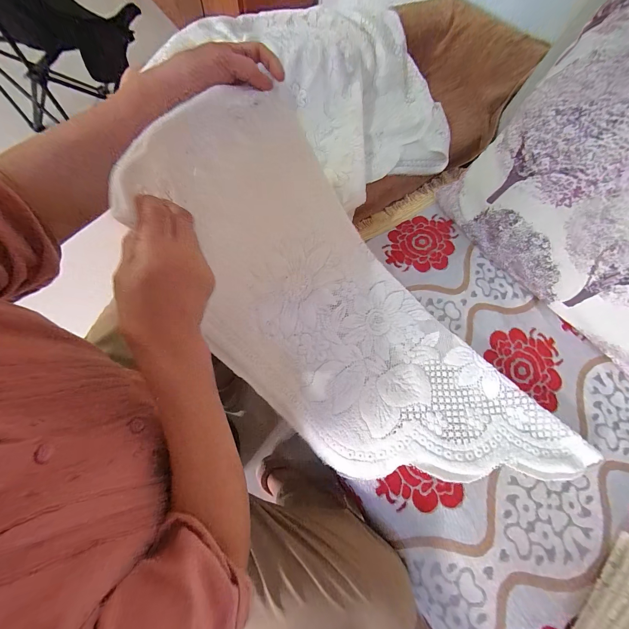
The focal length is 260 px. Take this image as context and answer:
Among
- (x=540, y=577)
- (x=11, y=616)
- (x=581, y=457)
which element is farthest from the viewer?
(x=581, y=457)

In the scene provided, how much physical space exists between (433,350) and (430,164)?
0.42m

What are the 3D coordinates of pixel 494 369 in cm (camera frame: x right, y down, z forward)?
(29.1, 8.9, 42.7)

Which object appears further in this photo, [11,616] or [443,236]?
[443,236]

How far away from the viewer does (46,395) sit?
0.692 feet

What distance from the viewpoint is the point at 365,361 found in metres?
0.43

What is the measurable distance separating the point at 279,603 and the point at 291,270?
421mm

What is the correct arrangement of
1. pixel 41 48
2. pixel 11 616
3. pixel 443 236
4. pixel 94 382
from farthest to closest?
pixel 41 48
pixel 443 236
pixel 94 382
pixel 11 616

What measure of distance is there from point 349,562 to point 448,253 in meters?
0.53

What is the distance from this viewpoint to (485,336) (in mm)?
465

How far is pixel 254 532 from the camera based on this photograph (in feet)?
1.21

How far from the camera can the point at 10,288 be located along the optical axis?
262mm

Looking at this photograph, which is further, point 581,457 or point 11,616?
point 581,457

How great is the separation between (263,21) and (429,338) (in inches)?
30.58

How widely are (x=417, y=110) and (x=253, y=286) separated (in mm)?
601

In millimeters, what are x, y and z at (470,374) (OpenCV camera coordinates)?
(252, 97, 427)

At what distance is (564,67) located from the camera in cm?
37.9

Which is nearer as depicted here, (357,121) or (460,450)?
(460,450)

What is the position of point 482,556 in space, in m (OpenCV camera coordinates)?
(0.218, 0.315, 0.344)

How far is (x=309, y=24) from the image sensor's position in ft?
1.92

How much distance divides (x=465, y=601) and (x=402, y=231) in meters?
0.58

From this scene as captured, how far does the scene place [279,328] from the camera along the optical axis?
0.42 m

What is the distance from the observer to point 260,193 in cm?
37.0
